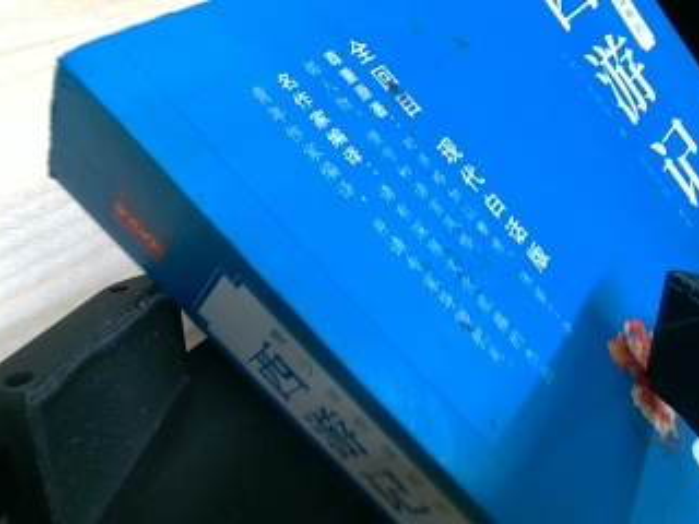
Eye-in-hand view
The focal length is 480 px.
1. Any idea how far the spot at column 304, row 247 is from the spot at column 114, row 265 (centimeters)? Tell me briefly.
Looks like 9.8 centimetres.
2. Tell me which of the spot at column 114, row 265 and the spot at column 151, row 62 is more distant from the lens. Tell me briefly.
It's the spot at column 114, row 265.
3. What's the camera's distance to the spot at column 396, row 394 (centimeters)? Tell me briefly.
That's 6.5 centimetres.
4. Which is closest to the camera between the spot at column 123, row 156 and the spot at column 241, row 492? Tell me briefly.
The spot at column 123, row 156, I think.
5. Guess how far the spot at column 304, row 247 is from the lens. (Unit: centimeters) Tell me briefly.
About 6.6 centimetres from the camera.
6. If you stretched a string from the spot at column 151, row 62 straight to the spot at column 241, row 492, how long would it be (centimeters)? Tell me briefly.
Close to 11.3 centimetres.
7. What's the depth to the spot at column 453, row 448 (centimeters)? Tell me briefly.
Somewhere near 6.7 centimetres.
